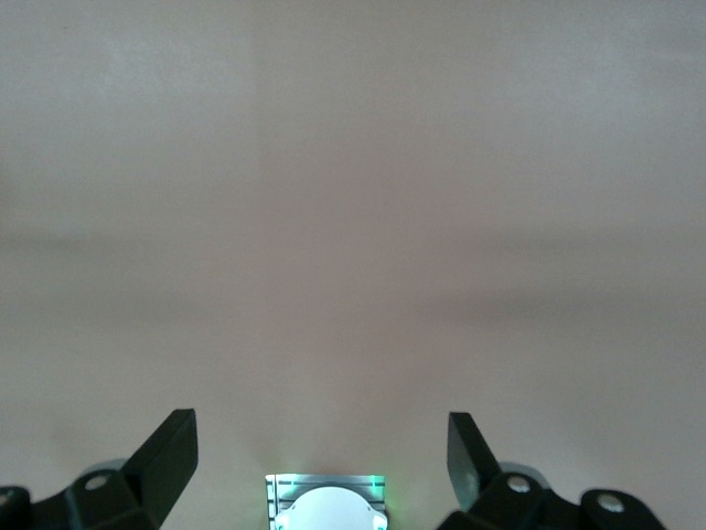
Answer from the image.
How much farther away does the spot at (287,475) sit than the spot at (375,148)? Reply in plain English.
About 158 mm further away.

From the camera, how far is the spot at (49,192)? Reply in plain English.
Looks like 558 mm.

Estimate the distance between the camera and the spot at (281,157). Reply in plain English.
Somewhere near 544 mm.

